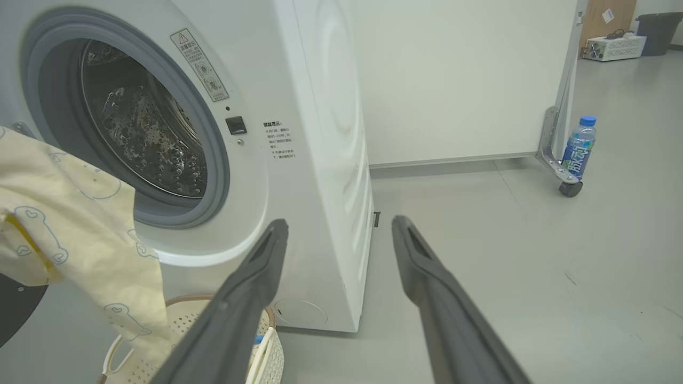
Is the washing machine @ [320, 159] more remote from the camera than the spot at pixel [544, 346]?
No.
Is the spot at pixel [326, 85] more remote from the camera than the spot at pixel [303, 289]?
No.
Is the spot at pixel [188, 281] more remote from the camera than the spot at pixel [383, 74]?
No.
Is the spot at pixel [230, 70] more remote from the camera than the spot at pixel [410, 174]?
No.
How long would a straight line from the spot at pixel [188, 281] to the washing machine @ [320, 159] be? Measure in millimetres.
413 millimetres.
